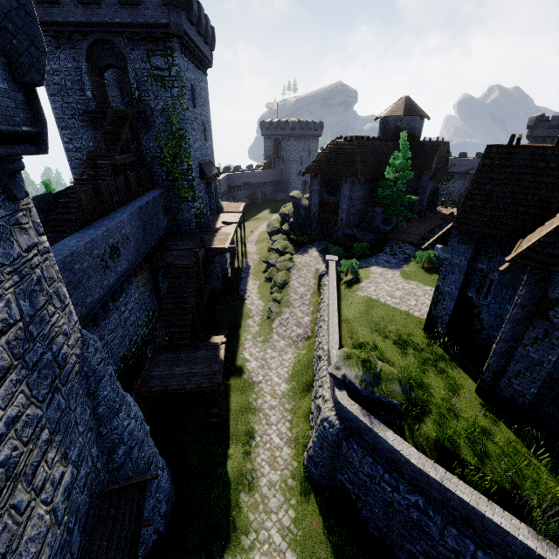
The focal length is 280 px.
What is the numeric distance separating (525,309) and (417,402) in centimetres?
506

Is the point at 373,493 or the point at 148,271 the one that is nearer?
the point at 373,493

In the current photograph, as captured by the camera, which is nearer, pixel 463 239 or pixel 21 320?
pixel 21 320

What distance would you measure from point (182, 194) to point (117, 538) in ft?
71.2

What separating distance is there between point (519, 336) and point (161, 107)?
82.7 ft

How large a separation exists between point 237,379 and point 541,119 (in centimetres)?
5888

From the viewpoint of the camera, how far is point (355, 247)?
27703 mm

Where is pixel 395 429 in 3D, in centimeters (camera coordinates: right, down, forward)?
(443, 573, 1069)

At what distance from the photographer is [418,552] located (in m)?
9.16

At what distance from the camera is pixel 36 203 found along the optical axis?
1455cm

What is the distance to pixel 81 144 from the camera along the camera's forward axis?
21.8m

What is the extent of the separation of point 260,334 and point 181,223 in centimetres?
1210

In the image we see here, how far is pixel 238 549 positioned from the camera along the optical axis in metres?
10.9

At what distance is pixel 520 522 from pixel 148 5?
3024 centimetres

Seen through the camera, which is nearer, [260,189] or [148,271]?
[148,271]

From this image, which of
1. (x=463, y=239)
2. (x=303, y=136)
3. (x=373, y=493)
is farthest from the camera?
(x=303, y=136)

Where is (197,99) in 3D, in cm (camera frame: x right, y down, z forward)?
(-714, -1577, 2444)

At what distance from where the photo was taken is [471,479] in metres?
8.70

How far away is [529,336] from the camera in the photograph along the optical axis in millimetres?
9445

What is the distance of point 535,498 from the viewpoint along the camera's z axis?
24.5ft

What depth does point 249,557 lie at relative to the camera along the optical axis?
35.0 feet

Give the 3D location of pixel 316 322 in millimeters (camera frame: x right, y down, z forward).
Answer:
(2739, 3190, 20625)

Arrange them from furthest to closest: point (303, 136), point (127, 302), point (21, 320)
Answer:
1. point (303, 136)
2. point (127, 302)
3. point (21, 320)
